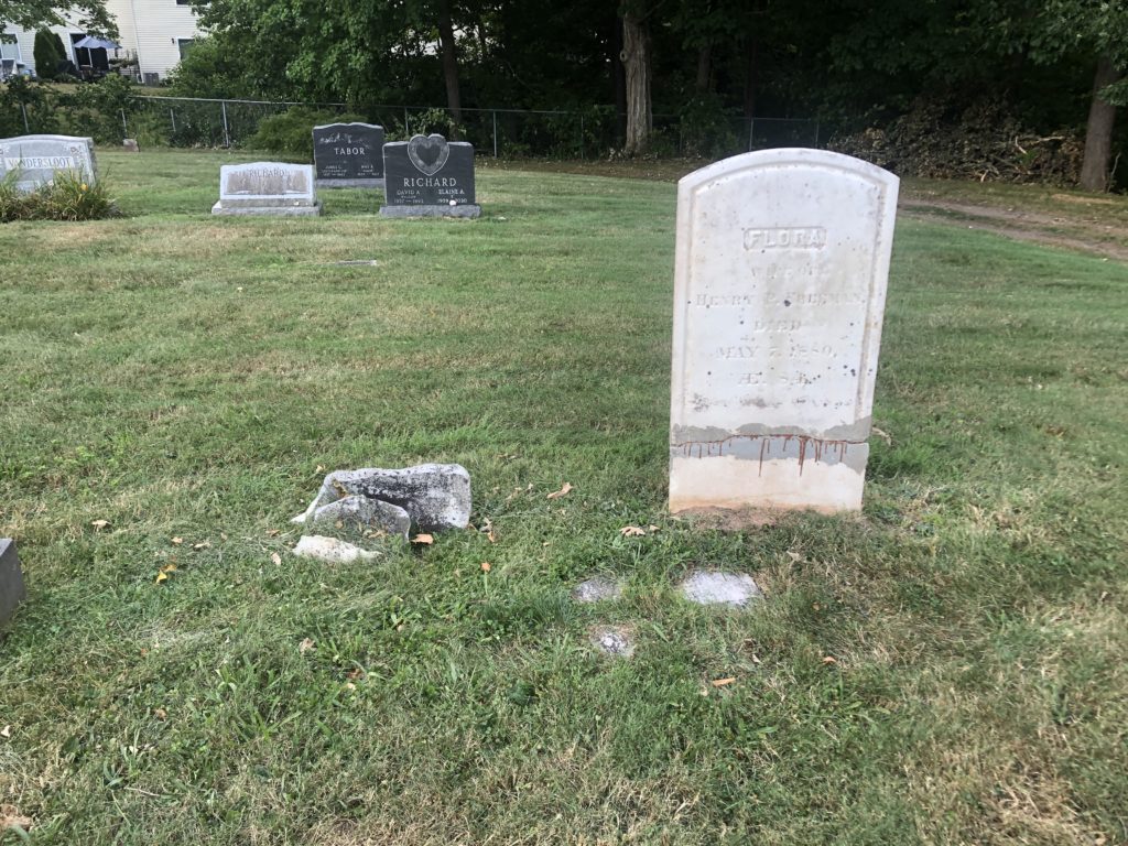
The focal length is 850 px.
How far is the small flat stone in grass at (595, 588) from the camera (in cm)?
315.8
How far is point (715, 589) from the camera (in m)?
3.168
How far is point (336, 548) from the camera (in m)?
3.314
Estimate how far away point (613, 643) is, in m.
2.877
